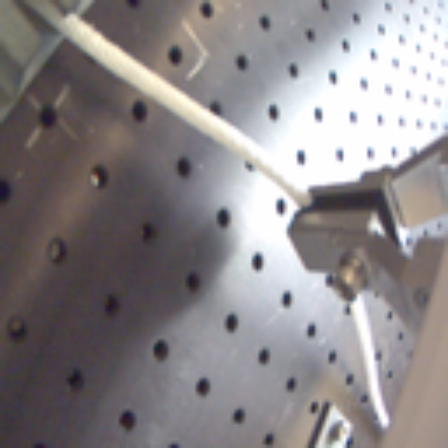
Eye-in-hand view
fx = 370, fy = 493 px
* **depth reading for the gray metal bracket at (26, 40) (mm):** 82
